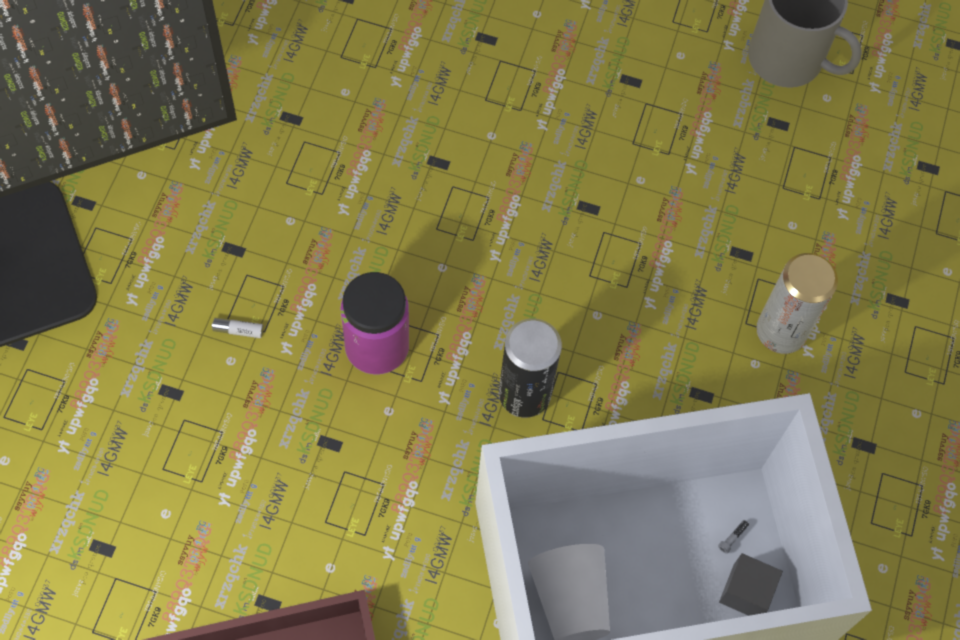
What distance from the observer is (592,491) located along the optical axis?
4.886 ft

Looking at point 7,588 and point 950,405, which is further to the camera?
point 950,405

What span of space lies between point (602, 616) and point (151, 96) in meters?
0.633

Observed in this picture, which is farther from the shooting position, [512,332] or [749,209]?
[749,209]

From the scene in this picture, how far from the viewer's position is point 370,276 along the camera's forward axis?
1468 millimetres

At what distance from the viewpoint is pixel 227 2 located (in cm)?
173.0

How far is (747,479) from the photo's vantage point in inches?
59.73

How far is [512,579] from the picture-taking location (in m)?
1.297

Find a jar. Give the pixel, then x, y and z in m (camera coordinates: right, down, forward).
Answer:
(375, 323), at (-0.099, 0.003, 1.449)

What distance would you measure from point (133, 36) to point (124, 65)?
0.040 meters

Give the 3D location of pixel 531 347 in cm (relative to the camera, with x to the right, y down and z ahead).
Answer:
(4.8, 2.6, 142.4)

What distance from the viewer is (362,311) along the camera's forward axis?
1453 millimetres

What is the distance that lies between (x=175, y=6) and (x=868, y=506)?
2.671ft

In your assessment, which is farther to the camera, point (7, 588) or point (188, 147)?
point (188, 147)

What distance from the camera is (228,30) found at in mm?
1714

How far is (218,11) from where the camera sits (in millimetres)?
1724

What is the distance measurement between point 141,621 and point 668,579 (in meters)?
0.503

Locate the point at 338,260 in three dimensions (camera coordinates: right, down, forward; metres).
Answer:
(-0.148, -0.062, 1.603)

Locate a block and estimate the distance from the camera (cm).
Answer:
[750, 586], 143.1 cm
